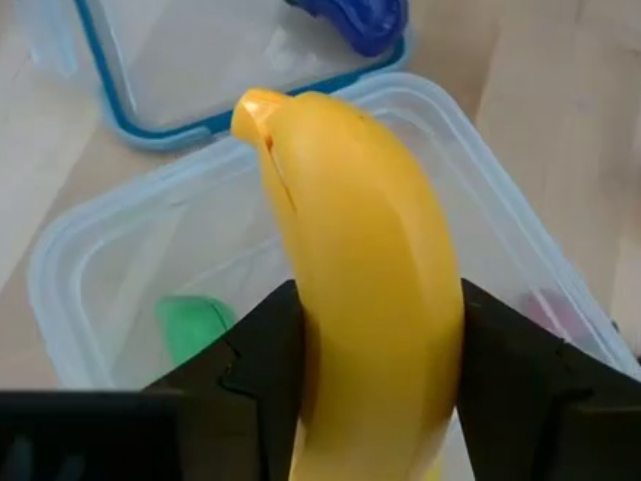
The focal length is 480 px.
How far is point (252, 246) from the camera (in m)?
0.230
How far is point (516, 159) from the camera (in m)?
0.265
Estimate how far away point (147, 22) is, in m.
0.259
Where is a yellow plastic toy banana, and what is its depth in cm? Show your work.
Pixel: (350, 193)
Edge pixels: (298, 290), (455, 264)
Apparent span = sqrt((455 - 298)**2 + (290 - 264)**2) = 159 px
True span ~ 2.7 cm
Distance = focal length * true span / apparent span = 480 * 2.7 / 159 = 8.2 cm
